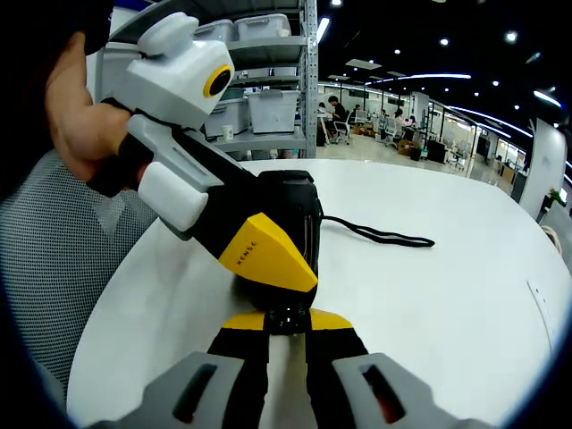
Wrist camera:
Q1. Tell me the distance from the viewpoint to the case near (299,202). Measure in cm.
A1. Approx. 10.7 centimetres

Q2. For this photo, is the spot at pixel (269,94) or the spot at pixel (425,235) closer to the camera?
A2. The spot at pixel (425,235)

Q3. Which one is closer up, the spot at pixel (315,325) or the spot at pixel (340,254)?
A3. The spot at pixel (315,325)

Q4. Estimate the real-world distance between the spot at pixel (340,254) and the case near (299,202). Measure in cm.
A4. Approx. 9.6 centimetres

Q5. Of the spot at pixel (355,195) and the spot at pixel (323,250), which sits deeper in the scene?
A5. The spot at pixel (355,195)

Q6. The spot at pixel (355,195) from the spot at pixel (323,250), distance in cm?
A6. Approx. 14.2 centimetres

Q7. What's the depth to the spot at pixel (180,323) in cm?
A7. Approx. 11.4 centimetres

